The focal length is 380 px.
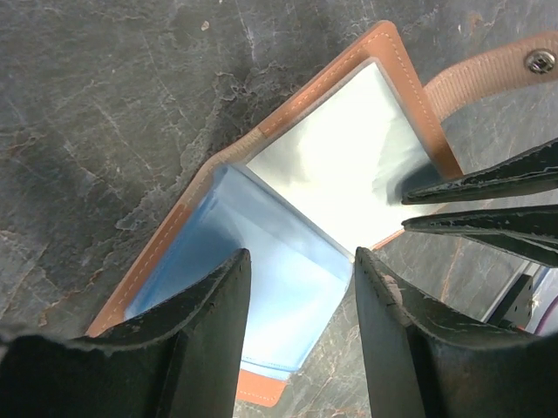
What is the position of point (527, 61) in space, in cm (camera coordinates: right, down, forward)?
(9.4, -5.6, 13.5)

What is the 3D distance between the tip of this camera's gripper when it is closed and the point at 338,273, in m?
0.047

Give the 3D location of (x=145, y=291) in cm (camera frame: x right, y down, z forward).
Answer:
(-4.8, 3.0, 13.8)

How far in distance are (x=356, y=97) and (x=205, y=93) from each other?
55 millimetres

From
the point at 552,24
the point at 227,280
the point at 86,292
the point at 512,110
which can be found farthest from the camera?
the point at 552,24

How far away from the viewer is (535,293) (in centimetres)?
44.2

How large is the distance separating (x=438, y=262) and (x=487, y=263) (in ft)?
0.329

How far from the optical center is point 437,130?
0.154 m

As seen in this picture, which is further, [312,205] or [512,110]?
[512,110]

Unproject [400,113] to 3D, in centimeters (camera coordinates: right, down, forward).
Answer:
(4.8, -3.7, 14.4)

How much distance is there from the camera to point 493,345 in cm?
3.9

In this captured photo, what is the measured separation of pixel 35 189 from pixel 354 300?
16.7 cm

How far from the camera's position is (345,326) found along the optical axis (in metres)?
0.219

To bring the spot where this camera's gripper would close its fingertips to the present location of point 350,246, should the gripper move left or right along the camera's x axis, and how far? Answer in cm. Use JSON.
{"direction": "right", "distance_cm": 2.8}

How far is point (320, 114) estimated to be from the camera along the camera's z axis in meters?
0.136

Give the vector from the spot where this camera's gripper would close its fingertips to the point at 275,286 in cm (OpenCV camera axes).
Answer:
(-1.0, 1.5, 1.5)

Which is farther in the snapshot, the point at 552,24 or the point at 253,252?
the point at 552,24

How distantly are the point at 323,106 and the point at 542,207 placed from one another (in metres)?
0.088

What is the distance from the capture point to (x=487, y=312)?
1.190 feet

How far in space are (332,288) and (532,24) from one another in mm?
311

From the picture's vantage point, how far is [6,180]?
4.34 inches

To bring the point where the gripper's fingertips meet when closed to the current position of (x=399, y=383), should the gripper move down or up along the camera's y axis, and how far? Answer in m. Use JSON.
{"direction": "down", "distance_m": 0.017}

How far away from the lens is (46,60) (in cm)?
11.1

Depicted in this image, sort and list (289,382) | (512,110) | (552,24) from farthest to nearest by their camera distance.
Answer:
(552,24)
(512,110)
(289,382)

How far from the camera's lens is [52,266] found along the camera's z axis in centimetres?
12.1

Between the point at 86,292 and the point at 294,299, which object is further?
the point at 294,299

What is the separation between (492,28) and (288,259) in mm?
245
